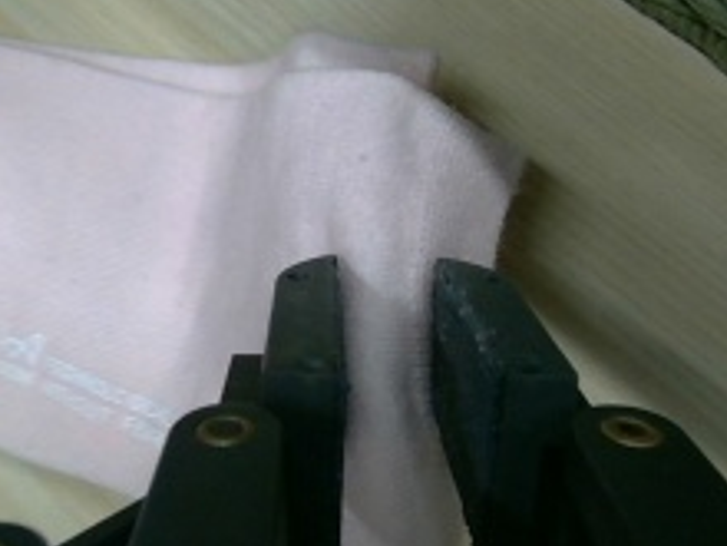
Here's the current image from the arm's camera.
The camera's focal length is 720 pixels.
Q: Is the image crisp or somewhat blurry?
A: The image is somewhat blurry and soft.
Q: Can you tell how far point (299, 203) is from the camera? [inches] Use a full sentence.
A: Along the camera's viewing axis, point (299, 203) is 4.3 in out.
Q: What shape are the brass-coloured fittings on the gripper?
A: They are round and ring-like.
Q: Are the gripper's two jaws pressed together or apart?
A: The two jaws are apart, with a gap between them.
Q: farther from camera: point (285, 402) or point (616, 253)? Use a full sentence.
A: Of point (285, 402) and point (616, 253), the more distant from the viewpoint is point (616, 253).
